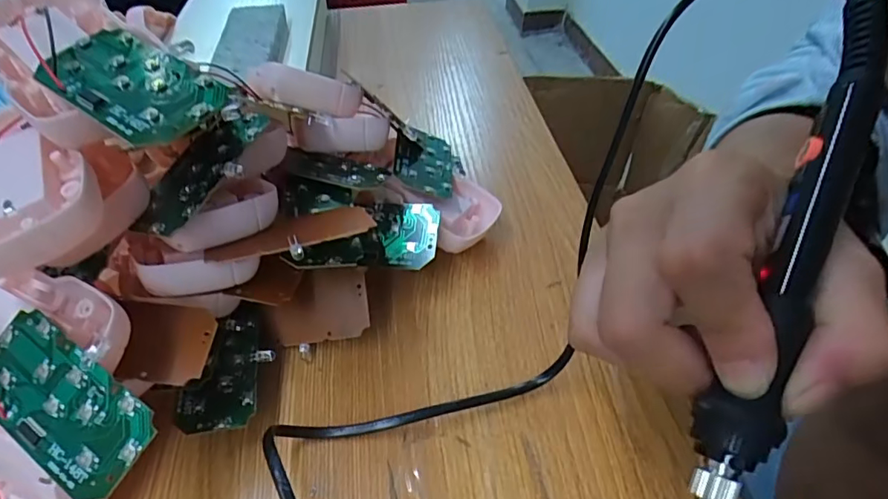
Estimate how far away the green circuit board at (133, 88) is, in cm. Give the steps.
Edges: (34, 72), (231, 100)
Physical size: about 6.9 cm
Apparent size = sqrt((231 - 34)^2 + (100 - 72)^2) = 199 px
Focal length: about 510 px
Distance from the camera = focal length * physical size / apparent size = 510 * 6.9 / 199 = 17.7 cm
